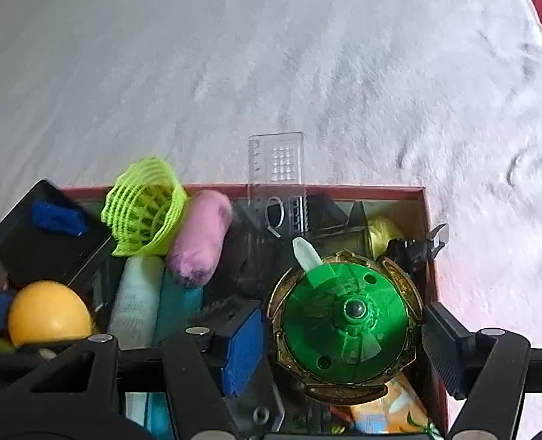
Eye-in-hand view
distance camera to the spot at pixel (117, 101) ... 474 mm
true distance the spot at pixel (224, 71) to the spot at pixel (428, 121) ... 230 mm
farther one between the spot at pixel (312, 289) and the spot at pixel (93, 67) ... The spot at pixel (93, 67)
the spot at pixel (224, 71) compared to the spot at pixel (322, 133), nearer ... The spot at pixel (322, 133)
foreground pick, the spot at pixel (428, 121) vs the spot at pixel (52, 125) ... The spot at pixel (428, 121)
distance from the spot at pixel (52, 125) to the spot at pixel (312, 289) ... 457 mm
